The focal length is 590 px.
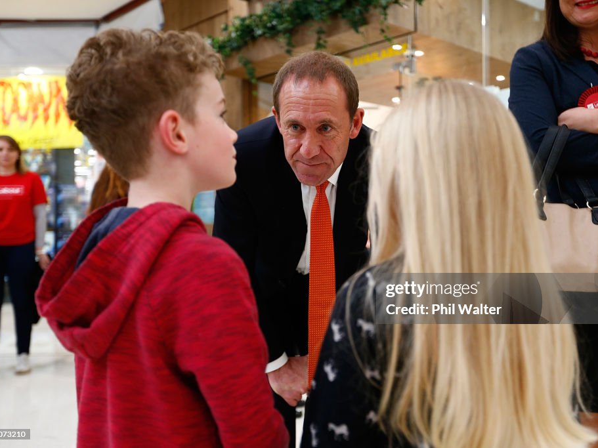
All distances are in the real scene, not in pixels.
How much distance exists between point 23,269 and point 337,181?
3.51m

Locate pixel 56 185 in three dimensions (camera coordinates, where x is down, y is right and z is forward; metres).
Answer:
(-0.58, -3.73, 9.11)

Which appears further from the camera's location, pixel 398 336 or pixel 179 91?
pixel 179 91

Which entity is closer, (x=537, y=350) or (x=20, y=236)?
(x=537, y=350)

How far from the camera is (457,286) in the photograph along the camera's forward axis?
33.2 inches

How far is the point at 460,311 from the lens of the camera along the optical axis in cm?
85

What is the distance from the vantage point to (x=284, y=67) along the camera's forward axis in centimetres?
169

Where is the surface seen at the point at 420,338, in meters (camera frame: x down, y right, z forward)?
(0.16, 0.17, 0.80)

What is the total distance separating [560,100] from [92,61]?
3.89 ft

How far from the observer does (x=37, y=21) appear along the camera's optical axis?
8324mm

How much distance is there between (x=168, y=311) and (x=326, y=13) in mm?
5157

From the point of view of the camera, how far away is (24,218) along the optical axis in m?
4.46

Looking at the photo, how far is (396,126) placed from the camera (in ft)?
2.92

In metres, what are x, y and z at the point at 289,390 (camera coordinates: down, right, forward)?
(0.47, -0.03, 1.66)

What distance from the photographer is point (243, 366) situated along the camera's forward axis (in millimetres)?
868

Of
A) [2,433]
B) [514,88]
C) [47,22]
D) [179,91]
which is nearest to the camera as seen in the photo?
[179,91]

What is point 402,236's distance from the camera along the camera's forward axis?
88 centimetres

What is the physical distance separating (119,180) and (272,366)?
218 centimetres

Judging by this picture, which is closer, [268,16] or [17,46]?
[268,16]

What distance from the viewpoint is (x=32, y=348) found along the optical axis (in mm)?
5231

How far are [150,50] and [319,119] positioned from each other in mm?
655

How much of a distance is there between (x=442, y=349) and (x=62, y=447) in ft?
8.12

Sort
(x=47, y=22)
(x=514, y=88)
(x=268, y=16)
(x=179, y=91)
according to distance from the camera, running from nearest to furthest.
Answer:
(x=179, y=91) → (x=514, y=88) → (x=268, y=16) → (x=47, y=22)
